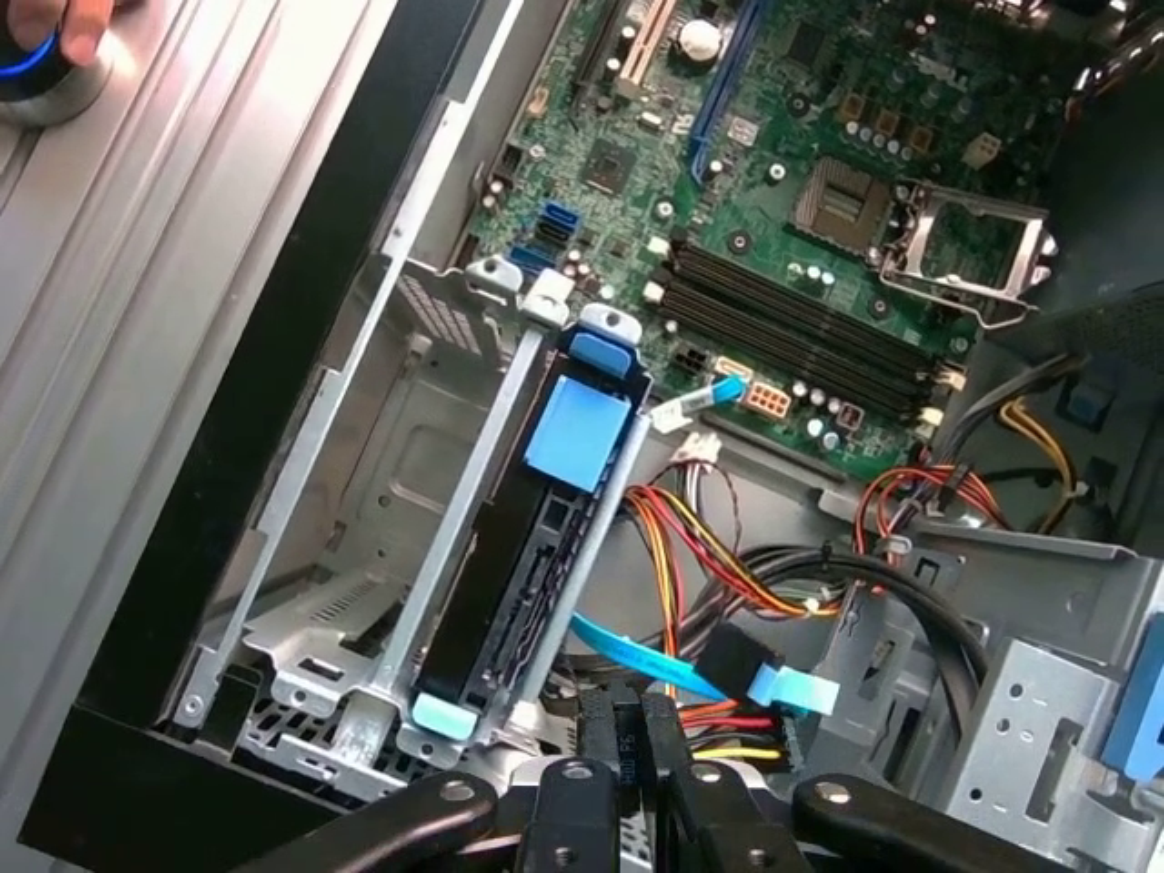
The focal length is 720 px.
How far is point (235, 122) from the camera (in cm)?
35.1
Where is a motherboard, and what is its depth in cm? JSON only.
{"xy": [724, 164], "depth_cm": 34.4}
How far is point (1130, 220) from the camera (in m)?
0.29
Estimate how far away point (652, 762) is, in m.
0.12
